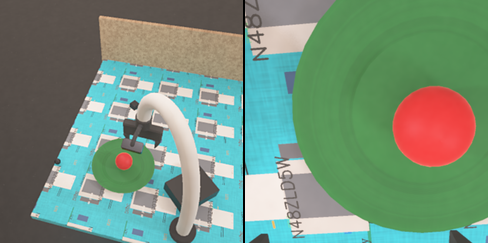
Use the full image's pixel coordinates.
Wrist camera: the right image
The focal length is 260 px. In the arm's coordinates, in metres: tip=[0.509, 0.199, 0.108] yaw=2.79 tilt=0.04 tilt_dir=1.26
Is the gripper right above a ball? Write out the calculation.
Ball: at (434, 126)
Spot straight below the gripper: (365, 148)
Error right in the image ≈ 0.052 m
Error up in the image ≈ 0.040 m
Image right, in the arm's axes = (cos(yaw), sin(yaw)) = (cos(2.79), sin(2.79)) = (-0.939, 0.344)
Image up, in the arm's axes = (-sin(yaw), cos(yaw)) = (-0.344, -0.939)
Move = error right × image right + error up × image up = 0.052 × (-0.939, 0.344) + 0.040 × (-0.344, -0.939) = (-0.063, -0.020) m
Goal = tip + move = (0.509, 0.199) + (-0.063, -0.020) = (0.446, 0.179) m
Distance to move = √((-0.063)² + (-0.020)²) = 0.066 m
Lined up (within 0.02 m)? 0.066 ≥ 0.02, so no
